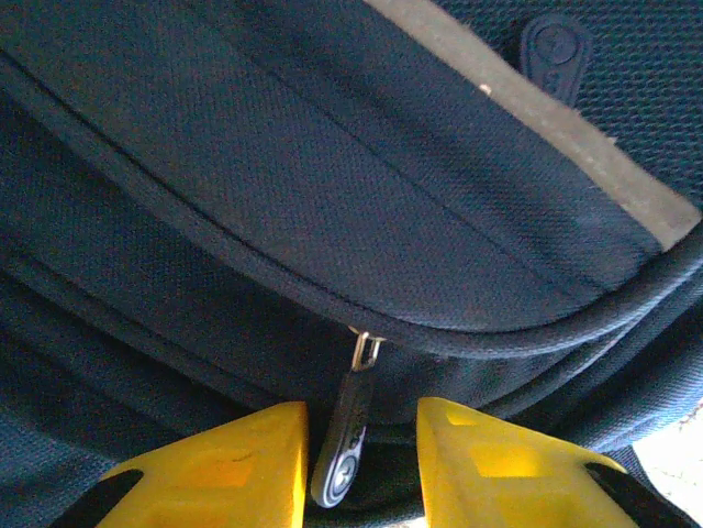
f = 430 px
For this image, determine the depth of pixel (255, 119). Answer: approximately 7.5 centimeters
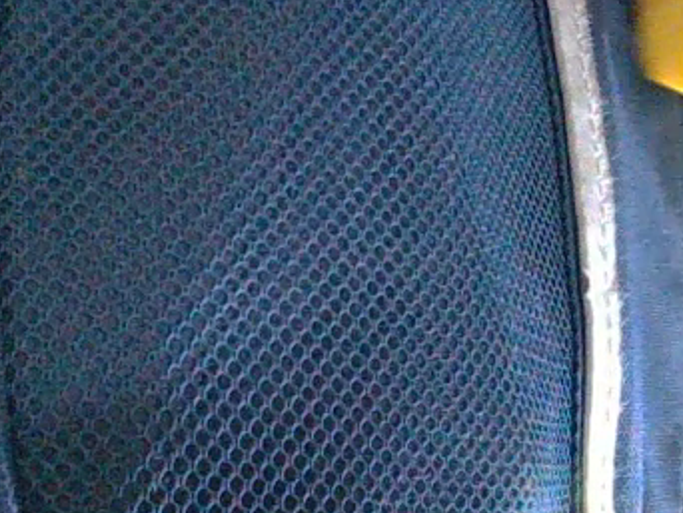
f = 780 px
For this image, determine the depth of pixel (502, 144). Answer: approximately 13.0 centimeters
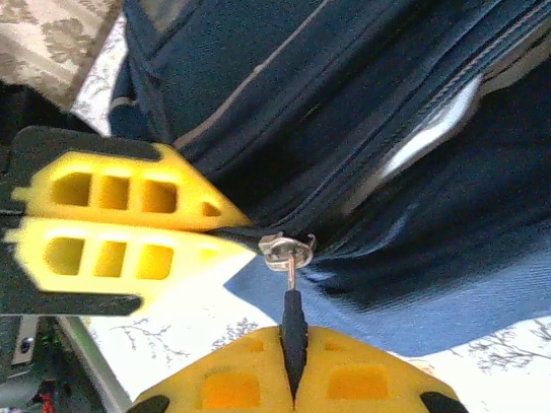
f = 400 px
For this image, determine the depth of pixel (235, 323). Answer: approximately 27.5 centimeters
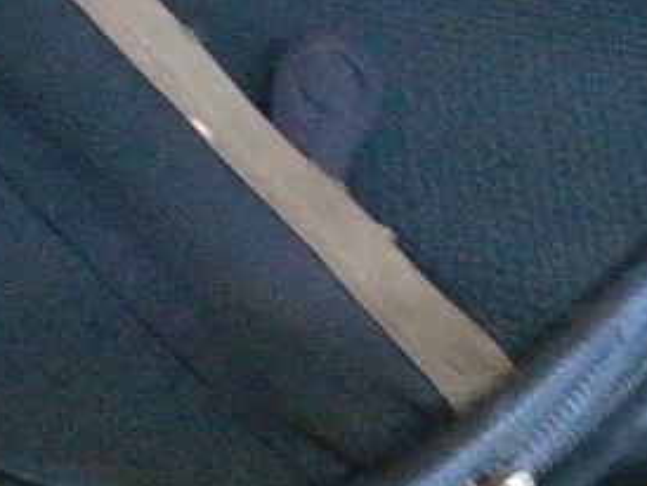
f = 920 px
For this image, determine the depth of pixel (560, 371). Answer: approximately 12.5 centimeters
